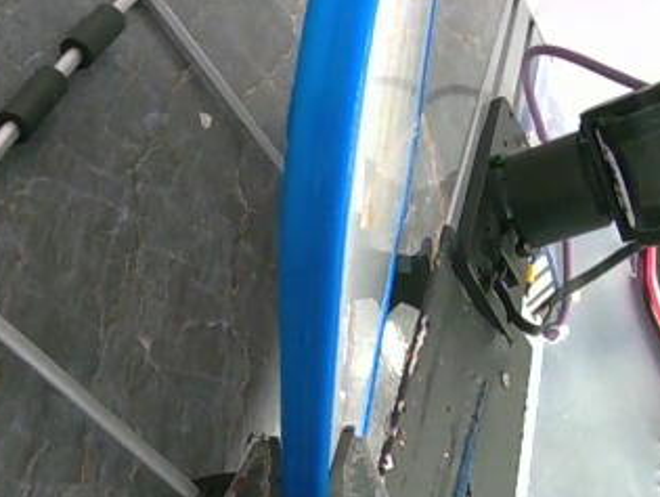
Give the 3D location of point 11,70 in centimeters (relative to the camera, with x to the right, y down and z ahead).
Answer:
(-9.2, -5.1, 24.3)

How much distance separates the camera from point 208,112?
12.51 inches

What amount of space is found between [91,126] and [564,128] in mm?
582

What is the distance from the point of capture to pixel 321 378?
0.284 ft

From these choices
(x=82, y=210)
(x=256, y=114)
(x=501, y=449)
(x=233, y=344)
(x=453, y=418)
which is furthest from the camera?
(x=501, y=449)

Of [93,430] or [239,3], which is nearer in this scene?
[93,430]

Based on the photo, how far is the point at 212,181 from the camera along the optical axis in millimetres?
306

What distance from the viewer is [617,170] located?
474 millimetres

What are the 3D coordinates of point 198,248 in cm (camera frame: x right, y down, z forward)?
(-4.6, 0.0, 28.7)

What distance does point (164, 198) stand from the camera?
11.08 inches

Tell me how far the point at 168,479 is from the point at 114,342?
1.74 inches

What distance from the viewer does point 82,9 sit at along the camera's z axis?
0.28 m

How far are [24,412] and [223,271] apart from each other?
101mm

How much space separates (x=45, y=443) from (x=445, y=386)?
243mm

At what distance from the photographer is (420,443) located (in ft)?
1.23

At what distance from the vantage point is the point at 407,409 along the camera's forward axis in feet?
1.23

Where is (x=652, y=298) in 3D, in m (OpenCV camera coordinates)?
(0.330, 0.052, 0.844)

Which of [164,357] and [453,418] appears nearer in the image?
[164,357]

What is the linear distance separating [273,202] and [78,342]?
0.402 ft

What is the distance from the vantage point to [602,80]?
0.83 m

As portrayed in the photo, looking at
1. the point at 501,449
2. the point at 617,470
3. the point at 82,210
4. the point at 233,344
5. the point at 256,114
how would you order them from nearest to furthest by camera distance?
the point at 82,210 < the point at 233,344 < the point at 256,114 < the point at 501,449 < the point at 617,470

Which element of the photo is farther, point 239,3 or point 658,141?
point 658,141

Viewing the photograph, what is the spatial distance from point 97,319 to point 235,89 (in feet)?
0.43
